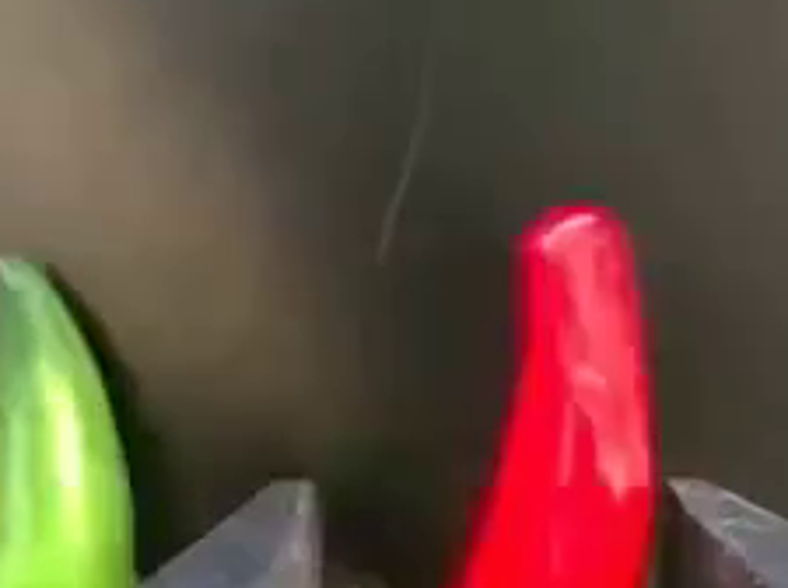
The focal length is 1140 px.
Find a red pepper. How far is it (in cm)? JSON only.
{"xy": [555, 509], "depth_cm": 10.3}
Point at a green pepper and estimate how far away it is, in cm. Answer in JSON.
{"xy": [40, 491], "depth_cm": 10.5}
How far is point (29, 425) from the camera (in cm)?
10.8
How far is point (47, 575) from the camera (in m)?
0.104
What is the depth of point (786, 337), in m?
0.117
